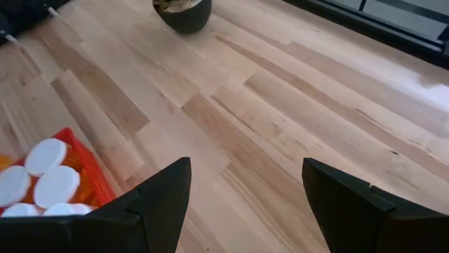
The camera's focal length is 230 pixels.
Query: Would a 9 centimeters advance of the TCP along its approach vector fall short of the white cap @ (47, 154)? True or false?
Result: True.
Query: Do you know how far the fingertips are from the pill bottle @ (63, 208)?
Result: 21.7 centimeters.
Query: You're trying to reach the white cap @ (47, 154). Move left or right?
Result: Left.
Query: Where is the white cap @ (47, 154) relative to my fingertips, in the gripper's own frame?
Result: Left 22.1 centimeters, down 6.7 centimeters, forward 13.6 centimeters.
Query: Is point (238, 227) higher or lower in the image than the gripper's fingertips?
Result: Lower.
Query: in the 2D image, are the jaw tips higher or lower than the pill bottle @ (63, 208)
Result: Higher.
